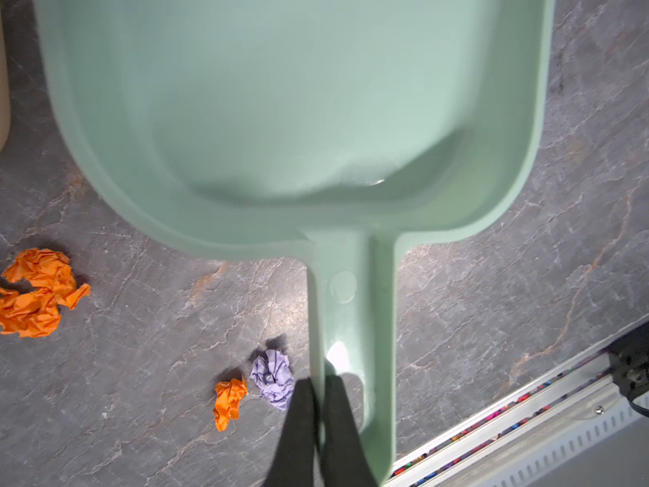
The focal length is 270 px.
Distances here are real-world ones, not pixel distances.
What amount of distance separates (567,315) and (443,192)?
0.863 ft

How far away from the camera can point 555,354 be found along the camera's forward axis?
28.8 centimetres

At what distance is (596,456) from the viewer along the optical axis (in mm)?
345

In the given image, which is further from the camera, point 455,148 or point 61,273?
point 61,273

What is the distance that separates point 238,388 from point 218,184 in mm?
176

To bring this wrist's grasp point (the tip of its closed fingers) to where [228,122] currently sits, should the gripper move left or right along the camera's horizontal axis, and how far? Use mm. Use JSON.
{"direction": "left", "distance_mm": 29}

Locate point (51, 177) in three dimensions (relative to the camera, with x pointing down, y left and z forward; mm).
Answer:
(-39, 173, 165)

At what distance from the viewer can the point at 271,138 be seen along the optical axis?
9.9 cm

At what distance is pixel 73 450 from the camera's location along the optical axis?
215mm

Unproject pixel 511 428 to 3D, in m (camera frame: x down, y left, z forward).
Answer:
(0.189, -0.204, 0.312)

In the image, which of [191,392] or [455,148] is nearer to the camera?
[455,148]

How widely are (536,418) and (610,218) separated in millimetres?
210

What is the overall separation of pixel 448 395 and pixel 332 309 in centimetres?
24.8

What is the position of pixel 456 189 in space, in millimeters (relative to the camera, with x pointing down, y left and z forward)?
(-20, -52, 110)

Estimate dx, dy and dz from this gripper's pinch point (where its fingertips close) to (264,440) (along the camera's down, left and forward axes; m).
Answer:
(0.118, 0.050, 0.154)

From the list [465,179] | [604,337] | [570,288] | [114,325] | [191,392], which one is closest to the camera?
[465,179]

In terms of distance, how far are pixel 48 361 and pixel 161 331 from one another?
0.08 m

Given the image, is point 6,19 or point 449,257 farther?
point 449,257

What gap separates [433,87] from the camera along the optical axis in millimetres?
111

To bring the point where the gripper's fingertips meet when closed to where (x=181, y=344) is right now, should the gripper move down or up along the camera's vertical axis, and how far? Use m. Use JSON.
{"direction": "down", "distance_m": 0.024}

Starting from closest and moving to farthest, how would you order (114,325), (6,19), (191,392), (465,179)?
(465,179), (6,19), (114,325), (191,392)

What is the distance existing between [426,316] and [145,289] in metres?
0.23

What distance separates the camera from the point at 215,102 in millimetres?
92

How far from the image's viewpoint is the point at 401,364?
10.02 inches

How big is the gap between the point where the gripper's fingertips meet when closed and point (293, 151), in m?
0.08

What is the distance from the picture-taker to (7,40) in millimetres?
144

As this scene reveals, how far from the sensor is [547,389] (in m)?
0.30
